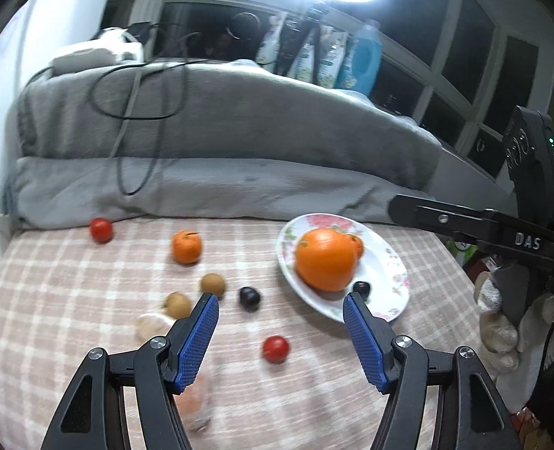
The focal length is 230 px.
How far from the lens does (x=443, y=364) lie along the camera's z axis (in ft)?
0.17

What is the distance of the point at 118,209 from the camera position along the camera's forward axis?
0.26 m

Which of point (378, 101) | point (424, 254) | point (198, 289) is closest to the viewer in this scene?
point (198, 289)

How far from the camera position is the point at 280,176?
0.33 meters

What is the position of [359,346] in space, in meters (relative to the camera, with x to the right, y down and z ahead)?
(0.032, 0.047, 0.077)

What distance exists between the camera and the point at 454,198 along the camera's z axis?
55.6 cm

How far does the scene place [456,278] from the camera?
0.35 m

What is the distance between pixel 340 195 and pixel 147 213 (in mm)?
300

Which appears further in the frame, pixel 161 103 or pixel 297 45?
pixel 297 45

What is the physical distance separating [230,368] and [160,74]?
0.33 m

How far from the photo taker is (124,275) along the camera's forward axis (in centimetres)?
20.7

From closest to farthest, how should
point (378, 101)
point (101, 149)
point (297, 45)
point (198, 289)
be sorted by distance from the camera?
point (198, 289) → point (101, 149) → point (297, 45) → point (378, 101)

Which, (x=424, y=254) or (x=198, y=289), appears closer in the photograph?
(x=198, y=289)

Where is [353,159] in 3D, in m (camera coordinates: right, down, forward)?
(0.134, -0.118, 0.384)

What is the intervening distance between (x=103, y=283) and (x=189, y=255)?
4.16 inches

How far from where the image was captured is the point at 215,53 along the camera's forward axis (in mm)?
801

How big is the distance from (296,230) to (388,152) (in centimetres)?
25.5

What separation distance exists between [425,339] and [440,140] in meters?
1.77

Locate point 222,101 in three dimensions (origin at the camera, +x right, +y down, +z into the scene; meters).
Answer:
(-0.072, -0.163, 0.270)

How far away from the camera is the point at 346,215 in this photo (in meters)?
0.39

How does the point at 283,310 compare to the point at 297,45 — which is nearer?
the point at 283,310

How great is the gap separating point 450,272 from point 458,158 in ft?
1.06

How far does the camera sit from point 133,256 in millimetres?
229
